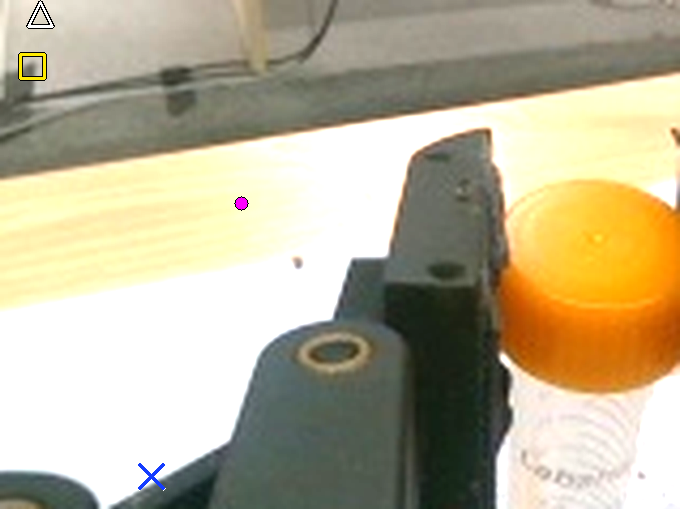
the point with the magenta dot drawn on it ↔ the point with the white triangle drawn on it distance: 1.622 m
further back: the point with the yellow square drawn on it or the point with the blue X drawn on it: The point with the yellow square drawn on it
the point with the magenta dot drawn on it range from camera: 0.416 m
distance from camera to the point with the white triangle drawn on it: 1.885 m
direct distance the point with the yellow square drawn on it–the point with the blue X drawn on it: 1.585 m
